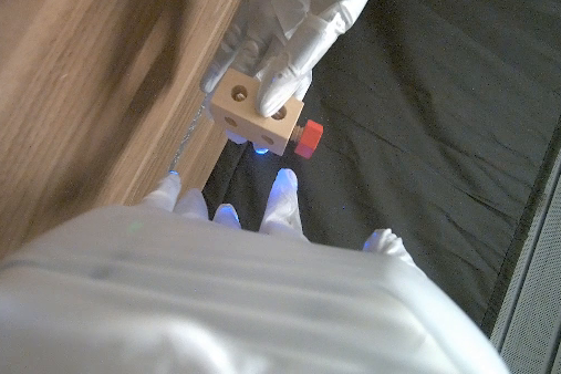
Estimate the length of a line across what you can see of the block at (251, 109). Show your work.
Actual span ≈ 6.7 cm
Edges: (213, 91), (294, 131)
Span in pixels = √((294 - 213)² + (131 - 91)²) = 90 px
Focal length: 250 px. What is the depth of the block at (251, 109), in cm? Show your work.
Depth = focal length × actual span / span in pixels = 250 × 6.7 / 90 = 18.6 cm
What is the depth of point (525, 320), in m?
1.119
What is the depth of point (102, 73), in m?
0.189
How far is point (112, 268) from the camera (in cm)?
6.3
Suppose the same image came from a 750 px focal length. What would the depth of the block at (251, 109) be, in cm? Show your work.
Depth = focal length × actual span / span in pixels = 750 × 6.7 / 90 = 55.8 cm
